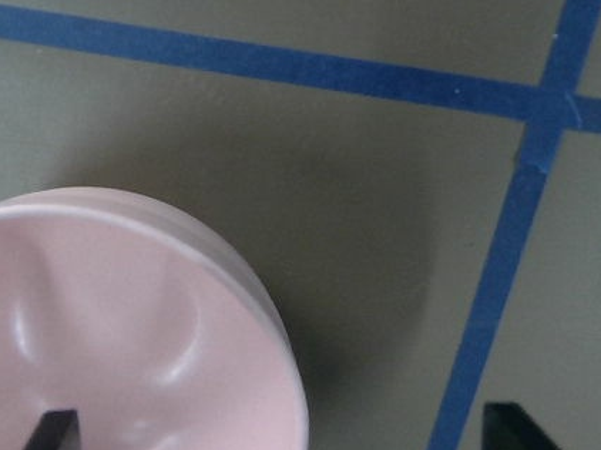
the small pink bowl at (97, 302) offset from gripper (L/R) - Left by 5 centimetres
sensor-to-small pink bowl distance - 21 centimetres
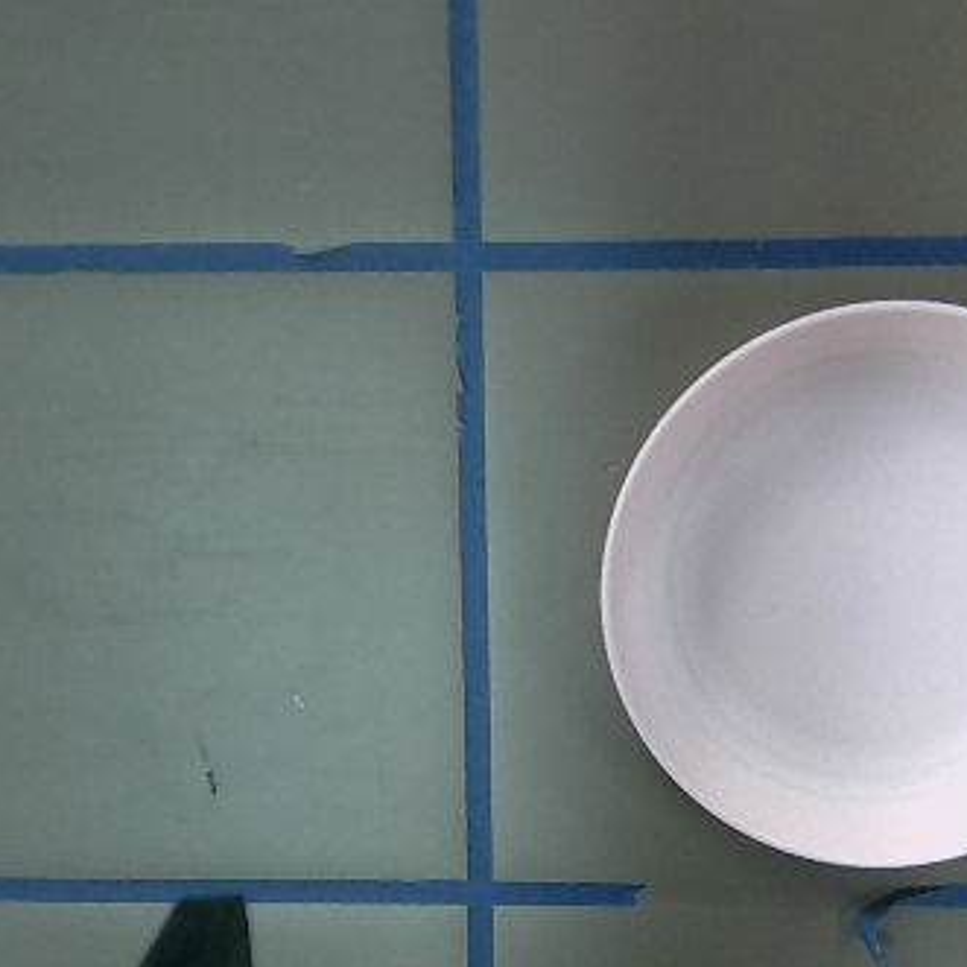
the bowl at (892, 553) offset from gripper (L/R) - Right by 10 centimetres
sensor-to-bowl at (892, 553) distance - 48 centimetres
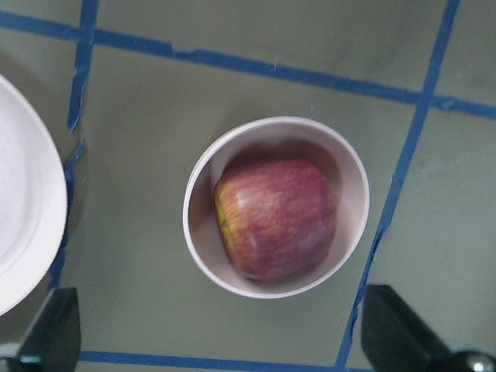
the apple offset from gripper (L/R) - Right by 4 centimetres
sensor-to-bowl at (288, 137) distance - 30 centimetres
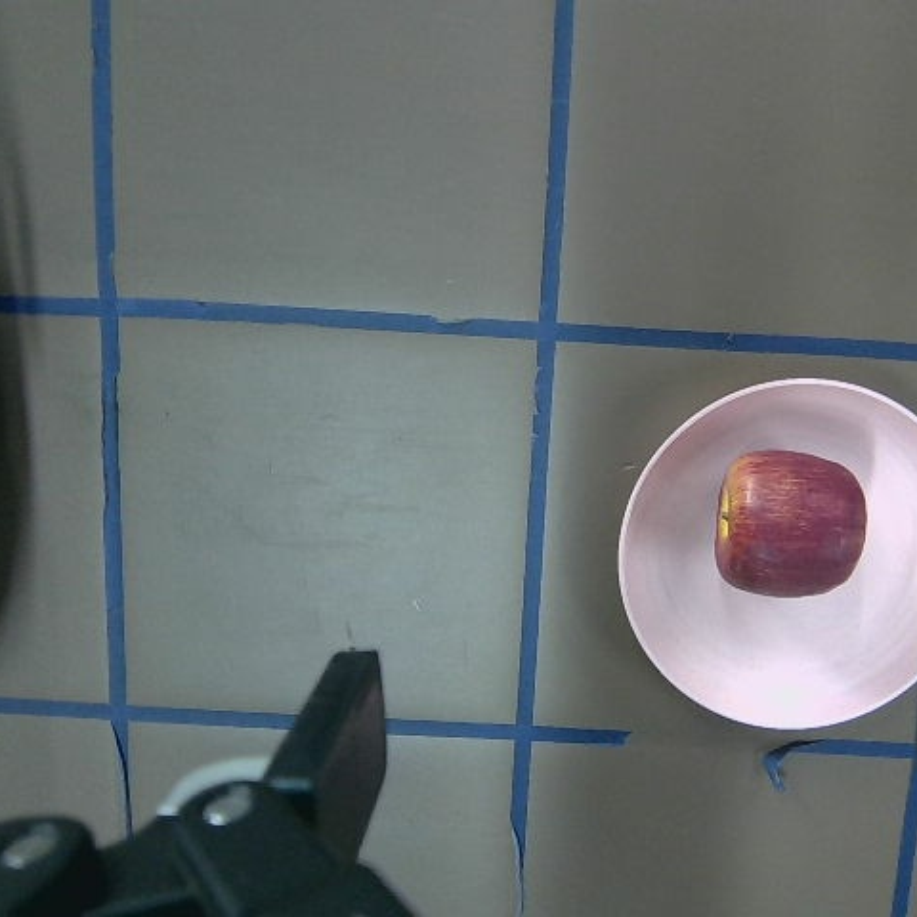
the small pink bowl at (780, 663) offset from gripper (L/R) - Right by 9 centimetres
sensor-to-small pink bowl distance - 51 centimetres
